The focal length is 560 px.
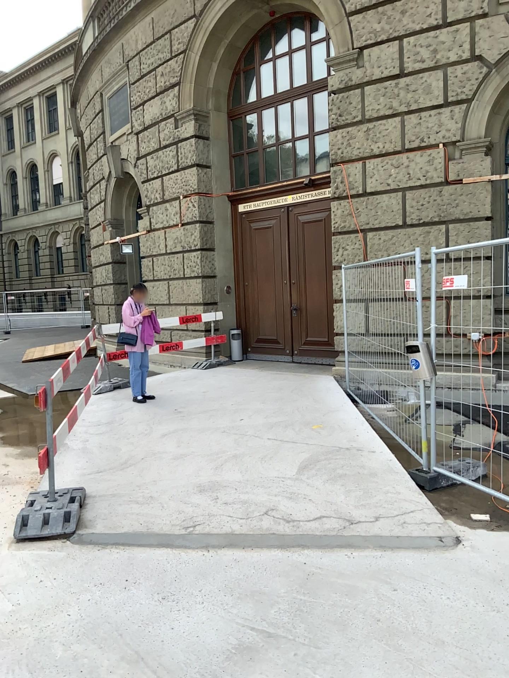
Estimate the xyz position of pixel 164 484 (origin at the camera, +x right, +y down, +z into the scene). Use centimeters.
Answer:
(-74, 121, 461)

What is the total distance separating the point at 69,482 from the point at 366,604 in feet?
9.19

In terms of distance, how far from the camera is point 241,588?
9.98 feet

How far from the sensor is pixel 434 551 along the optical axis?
345cm

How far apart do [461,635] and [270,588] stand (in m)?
0.97

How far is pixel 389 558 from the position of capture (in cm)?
337

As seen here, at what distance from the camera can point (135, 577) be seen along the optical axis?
3.20 m

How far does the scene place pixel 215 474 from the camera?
4.84 m

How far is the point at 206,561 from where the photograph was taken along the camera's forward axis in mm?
3395

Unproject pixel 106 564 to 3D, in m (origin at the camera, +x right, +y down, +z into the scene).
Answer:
(-0.90, 1.36, 3.38)

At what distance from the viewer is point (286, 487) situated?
4520 mm

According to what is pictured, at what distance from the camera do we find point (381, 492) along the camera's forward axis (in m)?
4.36

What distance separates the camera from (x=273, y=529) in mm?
3773

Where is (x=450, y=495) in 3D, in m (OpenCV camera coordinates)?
(1.53, 1.24, 4.43)

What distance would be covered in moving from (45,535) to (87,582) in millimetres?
728
